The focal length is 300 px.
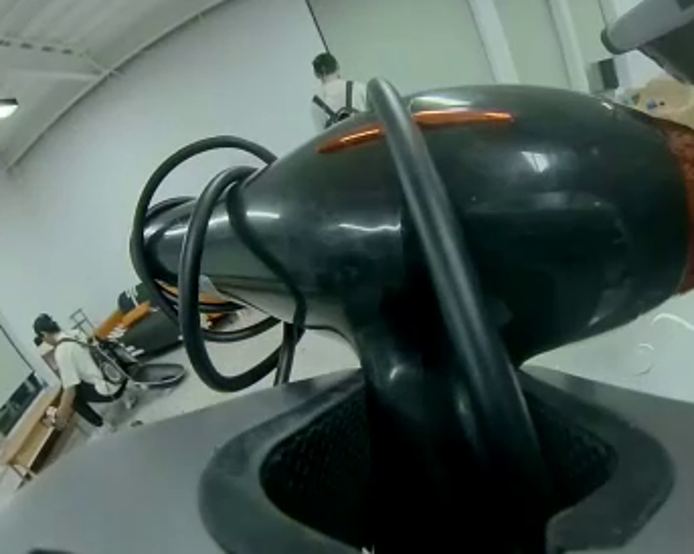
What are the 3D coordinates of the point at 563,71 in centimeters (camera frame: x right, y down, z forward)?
(240.8, -236.8, 240.2)

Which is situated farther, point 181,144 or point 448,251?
point 181,144

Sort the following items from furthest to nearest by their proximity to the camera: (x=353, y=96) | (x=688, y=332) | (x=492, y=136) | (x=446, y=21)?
1. (x=446, y=21)
2. (x=353, y=96)
3. (x=688, y=332)
4. (x=492, y=136)

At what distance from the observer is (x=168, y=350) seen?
3.058m

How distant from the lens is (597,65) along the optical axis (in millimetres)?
2253

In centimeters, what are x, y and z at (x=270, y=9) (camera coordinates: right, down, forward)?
(-88.7, -240.2, 225.2)

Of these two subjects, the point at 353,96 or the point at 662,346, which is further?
the point at 353,96

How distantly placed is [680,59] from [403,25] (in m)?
3.225

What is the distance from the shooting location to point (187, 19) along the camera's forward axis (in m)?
2.121

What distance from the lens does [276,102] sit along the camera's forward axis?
263.8cm

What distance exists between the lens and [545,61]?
93.70 inches

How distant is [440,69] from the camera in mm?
2536

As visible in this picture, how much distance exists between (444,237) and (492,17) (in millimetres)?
3675

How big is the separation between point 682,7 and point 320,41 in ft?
10.138

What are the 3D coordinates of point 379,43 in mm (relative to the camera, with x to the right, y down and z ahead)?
(195, -2266, 2459)

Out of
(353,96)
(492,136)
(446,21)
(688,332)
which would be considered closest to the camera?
(492,136)

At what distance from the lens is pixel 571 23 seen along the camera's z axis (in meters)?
2.035

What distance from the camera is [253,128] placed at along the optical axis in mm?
2746

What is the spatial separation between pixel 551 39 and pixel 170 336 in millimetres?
5131

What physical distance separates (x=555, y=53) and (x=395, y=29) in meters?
1.929

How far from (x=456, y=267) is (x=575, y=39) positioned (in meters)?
4.153

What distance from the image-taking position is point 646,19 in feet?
0.336

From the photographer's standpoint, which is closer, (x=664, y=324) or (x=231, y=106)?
(x=664, y=324)
